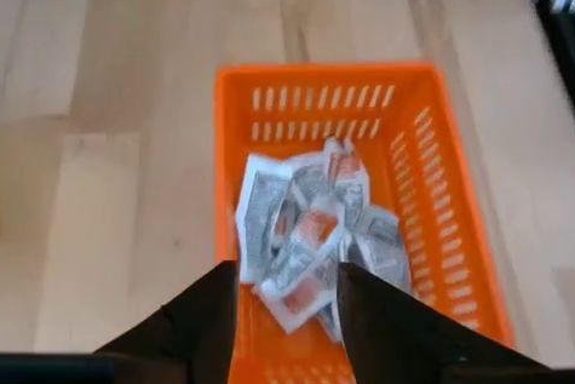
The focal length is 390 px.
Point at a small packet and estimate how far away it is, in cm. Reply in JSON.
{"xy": [310, 246], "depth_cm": 19.6}
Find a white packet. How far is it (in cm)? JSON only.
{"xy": [268, 172], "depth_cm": 18.8}
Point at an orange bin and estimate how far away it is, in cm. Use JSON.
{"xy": [286, 105], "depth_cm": 21.0}
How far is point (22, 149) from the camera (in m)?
0.238
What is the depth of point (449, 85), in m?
0.260
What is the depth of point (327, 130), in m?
0.225
